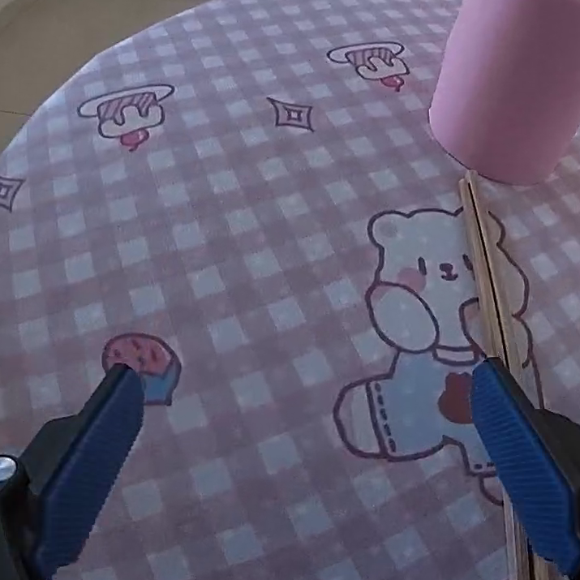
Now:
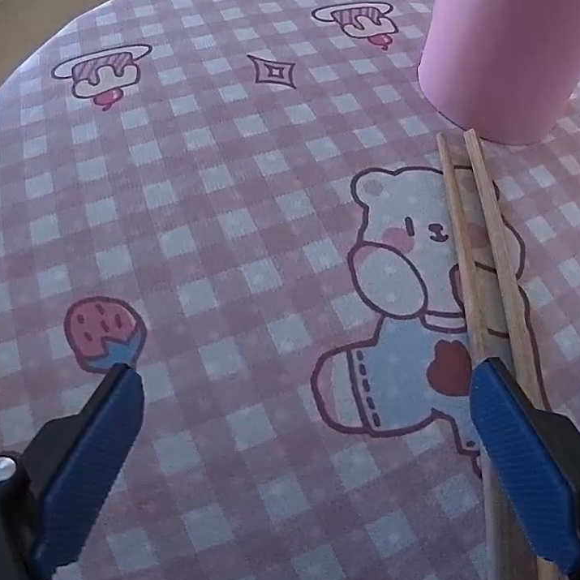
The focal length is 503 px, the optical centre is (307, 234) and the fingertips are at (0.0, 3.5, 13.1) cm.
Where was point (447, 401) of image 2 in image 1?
[457, 429]
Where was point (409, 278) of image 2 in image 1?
[422, 315]
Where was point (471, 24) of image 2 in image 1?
[481, 74]
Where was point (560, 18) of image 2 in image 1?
[564, 68]
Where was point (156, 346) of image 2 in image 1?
[190, 380]
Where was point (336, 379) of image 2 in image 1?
[356, 409]
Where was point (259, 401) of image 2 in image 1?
[286, 430]
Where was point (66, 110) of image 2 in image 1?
[94, 150]
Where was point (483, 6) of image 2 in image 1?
[492, 56]
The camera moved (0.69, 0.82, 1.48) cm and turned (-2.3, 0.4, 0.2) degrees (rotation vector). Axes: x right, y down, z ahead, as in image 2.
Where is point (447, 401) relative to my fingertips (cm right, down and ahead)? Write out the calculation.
In image 1: (457, 429)
Lens distortion: too large to triangulate
Depth by eye ≈ 15.6 cm
Right of the camera ≈ 4.7 cm
Down from the camera ≈ 5.6 cm
From the fingertips = (right, down, depth) - fingertips = (4.7, 5.6, 15.6) - (0.0, 3.5, 13.1) = (4.7, 2.1, 2.5) cm
Is that point where the fingertips would close? no
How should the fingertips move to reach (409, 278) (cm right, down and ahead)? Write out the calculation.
In image 1: (422, 315)
Lens distortion: too large to triangulate
Depth by eye ≈ 18.2 cm
Right of the camera = (x - centre x) * depth / focal length = (409 - 307) * 18.2 / 503 = 3.7 cm
Down from the camera = (y - centre y) * depth / focal length = (278 - 234) * 18.2 / 503 = 1.6 cm
From the fingertips = (right, down, depth) - fingertips = (3.7, 1.6, 18.2) - (0.0, 3.5, 13.1) = (3.7, -1.9, 5.1) cm
Is that point where the fingertips would close? no
